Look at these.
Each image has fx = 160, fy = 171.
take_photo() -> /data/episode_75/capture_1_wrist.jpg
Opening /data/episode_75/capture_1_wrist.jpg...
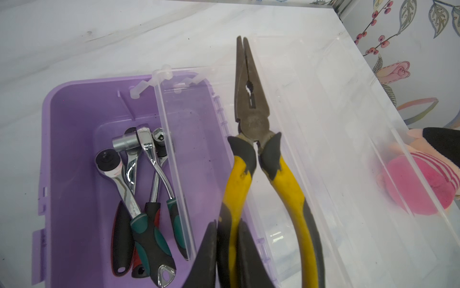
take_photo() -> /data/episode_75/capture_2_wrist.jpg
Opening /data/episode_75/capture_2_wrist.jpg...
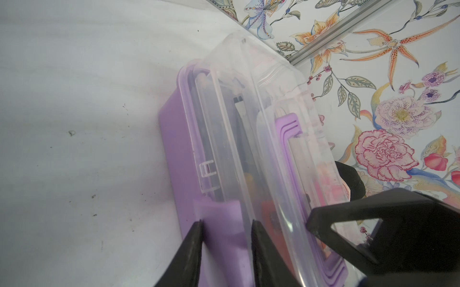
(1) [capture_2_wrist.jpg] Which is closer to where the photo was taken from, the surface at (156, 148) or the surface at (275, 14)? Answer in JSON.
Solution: {"value": "surface at (156, 148)"}
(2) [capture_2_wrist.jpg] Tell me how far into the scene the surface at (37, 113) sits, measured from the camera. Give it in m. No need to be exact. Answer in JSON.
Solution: {"value_m": 0.12}
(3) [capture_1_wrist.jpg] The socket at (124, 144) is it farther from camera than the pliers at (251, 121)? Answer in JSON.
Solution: {"value": true}
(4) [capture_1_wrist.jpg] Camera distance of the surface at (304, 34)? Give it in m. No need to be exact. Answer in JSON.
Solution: {"value_m": 0.39}
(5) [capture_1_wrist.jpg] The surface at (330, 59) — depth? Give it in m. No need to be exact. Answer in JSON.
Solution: {"value_m": 0.38}
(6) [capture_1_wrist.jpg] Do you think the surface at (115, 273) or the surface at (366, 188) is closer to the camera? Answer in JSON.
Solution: {"value": "surface at (115, 273)"}
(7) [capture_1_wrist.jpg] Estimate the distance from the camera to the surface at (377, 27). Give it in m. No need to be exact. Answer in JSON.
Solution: {"value_m": 0.45}
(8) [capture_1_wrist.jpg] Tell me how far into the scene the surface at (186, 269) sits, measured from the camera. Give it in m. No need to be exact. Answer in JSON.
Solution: {"value_m": 0.19}
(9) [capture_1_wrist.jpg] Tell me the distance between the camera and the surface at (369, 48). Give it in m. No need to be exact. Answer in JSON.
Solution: {"value_m": 0.48}
